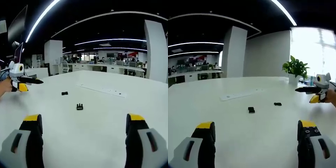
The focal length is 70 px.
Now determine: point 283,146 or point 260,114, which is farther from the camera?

Point 260,114.

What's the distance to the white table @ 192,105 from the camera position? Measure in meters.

About 0.208 meters.

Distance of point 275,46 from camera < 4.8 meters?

Yes.

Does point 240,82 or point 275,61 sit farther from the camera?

Point 275,61.

